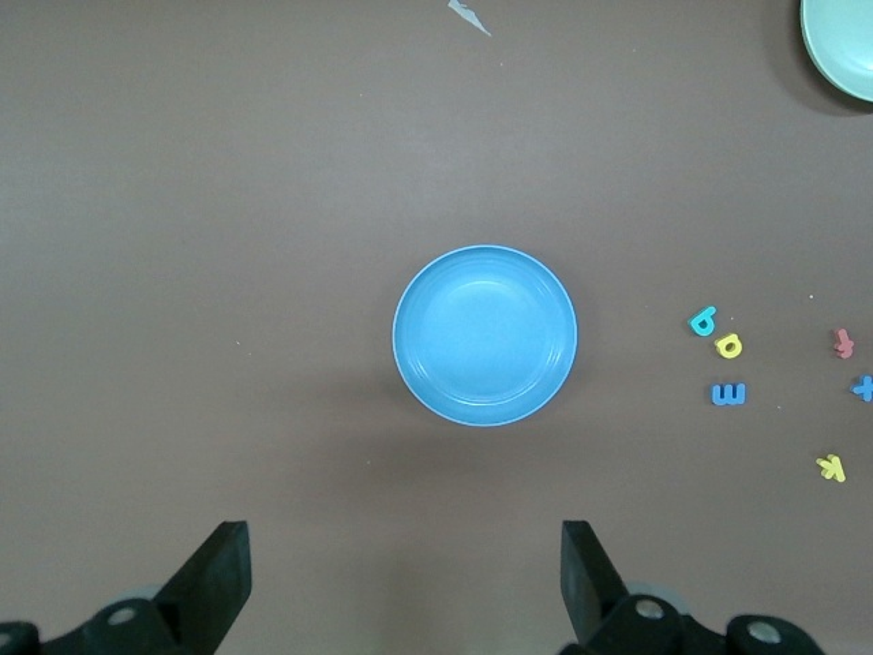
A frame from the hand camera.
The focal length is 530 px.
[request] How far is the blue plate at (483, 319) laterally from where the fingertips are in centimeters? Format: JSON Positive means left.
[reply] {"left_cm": -5.7}
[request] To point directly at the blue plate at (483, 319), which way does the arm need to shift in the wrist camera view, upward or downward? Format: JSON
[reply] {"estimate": "up"}
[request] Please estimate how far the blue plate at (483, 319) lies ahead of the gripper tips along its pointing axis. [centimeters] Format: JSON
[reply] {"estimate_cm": 42.5}
